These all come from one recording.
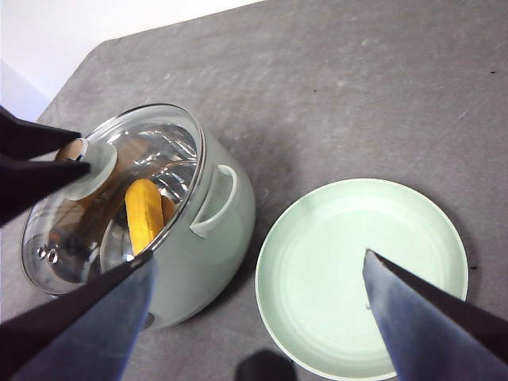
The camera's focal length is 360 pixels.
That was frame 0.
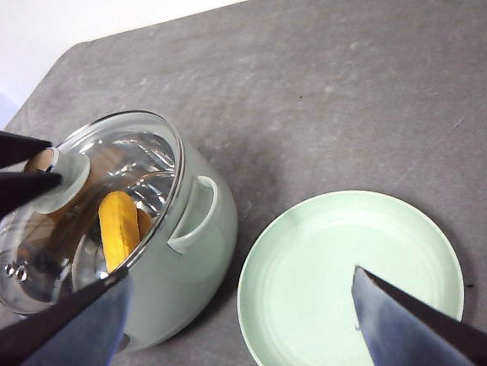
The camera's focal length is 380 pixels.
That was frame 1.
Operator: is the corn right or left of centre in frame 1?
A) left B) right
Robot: A
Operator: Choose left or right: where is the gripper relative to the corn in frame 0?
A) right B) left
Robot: A
